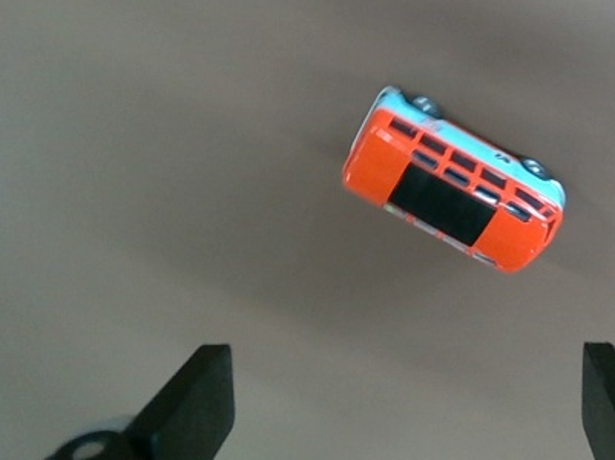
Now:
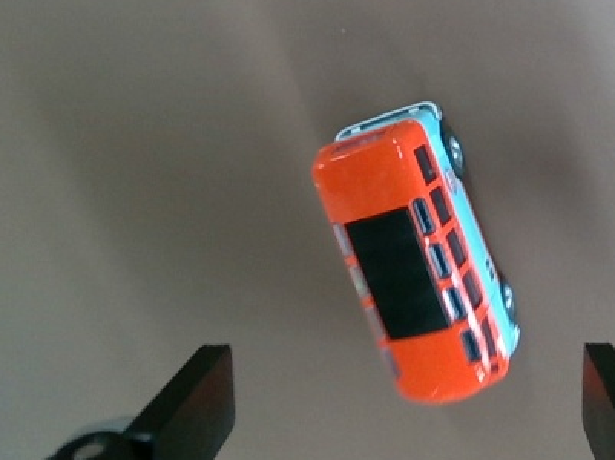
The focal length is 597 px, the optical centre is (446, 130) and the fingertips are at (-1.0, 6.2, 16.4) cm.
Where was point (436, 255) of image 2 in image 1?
[451, 174]
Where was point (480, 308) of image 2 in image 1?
[508, 186]
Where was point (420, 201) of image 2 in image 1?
[417, 151]
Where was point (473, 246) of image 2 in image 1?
[477, 152]
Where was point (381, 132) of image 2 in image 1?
[364, 132]
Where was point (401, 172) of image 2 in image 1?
[393, 145]
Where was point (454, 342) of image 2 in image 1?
[506, 217]
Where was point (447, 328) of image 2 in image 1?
[493, 211]
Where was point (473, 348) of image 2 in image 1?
[521, 211]
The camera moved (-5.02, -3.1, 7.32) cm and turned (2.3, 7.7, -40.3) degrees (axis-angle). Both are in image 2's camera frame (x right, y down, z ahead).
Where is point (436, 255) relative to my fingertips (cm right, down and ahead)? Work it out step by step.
Match in image 1: (451, 174)
Lens distortion: small
Corrected for the turn = (451, 174) rotated by (-2.3, -7.7, 40.3) degrees = (338, 162)
Shift in x = 338 - 436 = -98 px
Pixels from centre = 338 - 446 = -108 px
Depth = (focal length × move right - pixels from centre × move ahead) / shift = (597 × (-5.02) - (-108) × 7.32) / (-98) = (-2996.94 - (-790.56)) / (-98) = -2206.38 / (-98) = 22.5 cm
Right of the camera = (x - centre x) × depth / focal length = (436 - 446) × 22.5 / 597 = -0.4 cm
Down from the camera = (y - centre y) × depth / focal length = (255 - 130) × 22.5 / 597 = 4.7 cm
Offset = (right, down, depth) - fingertips = (-0.4, 4.7, 22.5) - (-1.0, 6.2, 16.4) = (0.6, -1.5, 6.1) cm
Would closing now pinch that exact spot? no
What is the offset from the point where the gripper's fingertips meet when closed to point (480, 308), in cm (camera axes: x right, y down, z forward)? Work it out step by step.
Match in image 1: (508, 186)
Lens distortion: small
Corrected for the turn = (508, 186) rotated by (-2.3, -7.7, 40.3) degrees = (375, 208)
Shift in x = 375 - 480 = -105 px
Pixels from centre = 375 - 446 = -71 px
Depth = (focal length × move right - pixels from centre × move ahead) / shift = (597 × (-5.02) - (-71) × 7.32) / (-105) = (-2996.94 - (-519.72)) / (-105) = -2477.22 / (-105) = 23.6 cm
Right of the camera = (x - centre x) × depth / focal length = (480 - 446) × 23.6 / 597 = 1.3 cm
Down from the camera = (y - centre y) × depth / focal length = (308 - 130) × 23.6 / 597 = 7.0 cm
Offset = (right, down, depth) - fingertips = (1.3, 7.0, 23.6) - (-1.0, 6.2, 16.4) = (2.3, 0.8, 7.2) cm
Would closing now pinch that exact spot? no
